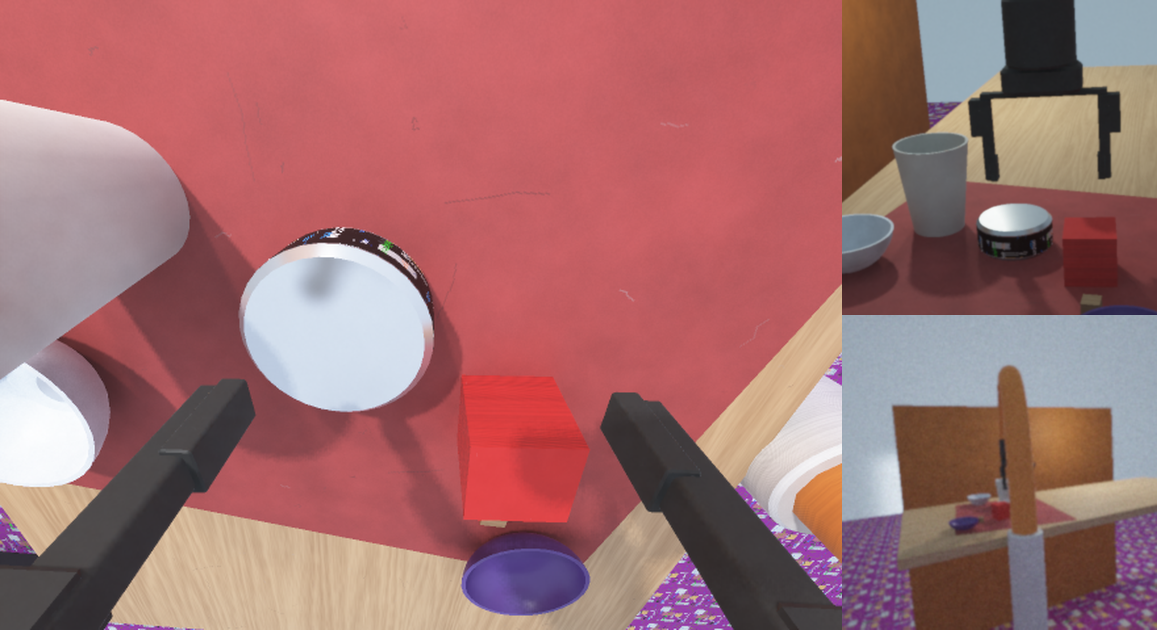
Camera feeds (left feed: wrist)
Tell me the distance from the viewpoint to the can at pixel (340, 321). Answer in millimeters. 143 millimeters
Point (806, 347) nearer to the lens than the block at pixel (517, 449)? no
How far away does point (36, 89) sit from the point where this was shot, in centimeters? 13.8 centimeters
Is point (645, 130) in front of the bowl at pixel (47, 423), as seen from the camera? yes
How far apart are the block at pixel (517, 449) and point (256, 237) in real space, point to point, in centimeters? 15.5 centimeters
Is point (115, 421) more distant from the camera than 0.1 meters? yes
